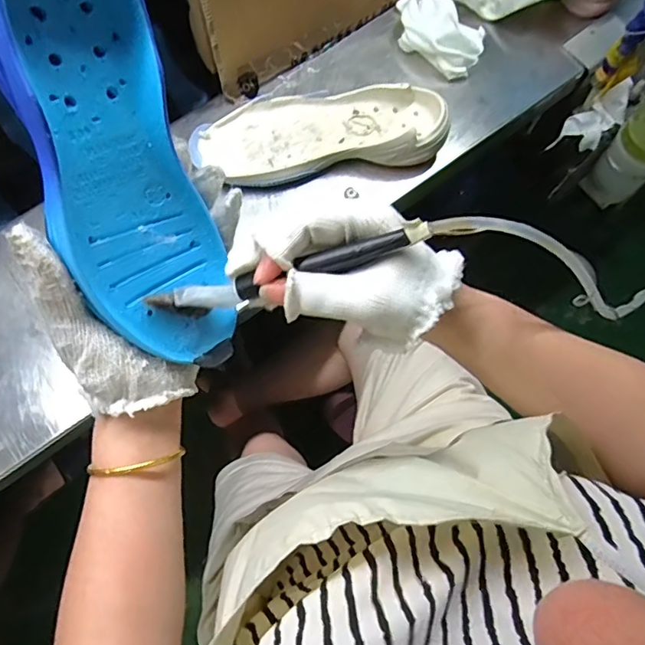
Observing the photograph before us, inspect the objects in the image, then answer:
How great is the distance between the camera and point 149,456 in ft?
1.06

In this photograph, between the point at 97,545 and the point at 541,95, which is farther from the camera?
the point at 541,95

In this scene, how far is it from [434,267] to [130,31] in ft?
0.66

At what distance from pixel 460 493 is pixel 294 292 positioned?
0.13 metres

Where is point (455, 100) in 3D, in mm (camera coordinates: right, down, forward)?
(160, -269, 658)

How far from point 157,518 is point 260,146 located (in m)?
0.42

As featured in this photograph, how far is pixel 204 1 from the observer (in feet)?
1.66

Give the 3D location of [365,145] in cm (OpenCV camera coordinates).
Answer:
(4.7, -19.8, 60.0)

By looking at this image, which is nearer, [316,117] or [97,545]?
[97,545]

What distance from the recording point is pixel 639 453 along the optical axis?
326mm

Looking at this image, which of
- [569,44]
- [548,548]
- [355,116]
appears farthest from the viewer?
[569,44]

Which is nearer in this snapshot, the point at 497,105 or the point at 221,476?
the point at 497,105

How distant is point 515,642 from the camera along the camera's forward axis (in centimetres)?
22.0

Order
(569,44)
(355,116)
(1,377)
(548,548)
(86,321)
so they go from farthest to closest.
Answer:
(569,44), (355,116), (1,377), (86,321), (548,548)

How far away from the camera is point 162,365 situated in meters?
0.32

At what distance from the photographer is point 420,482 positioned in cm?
29.1

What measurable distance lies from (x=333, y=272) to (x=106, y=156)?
0.448 ft

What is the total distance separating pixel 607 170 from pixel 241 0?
0.53 meters

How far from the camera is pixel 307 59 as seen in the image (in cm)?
65.9

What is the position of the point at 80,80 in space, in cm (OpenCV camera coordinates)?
(-12.2, -12.1, 26.2)

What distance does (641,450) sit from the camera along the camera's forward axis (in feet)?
1.06

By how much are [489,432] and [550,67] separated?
1.845ft

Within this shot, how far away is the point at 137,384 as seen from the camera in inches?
12.13
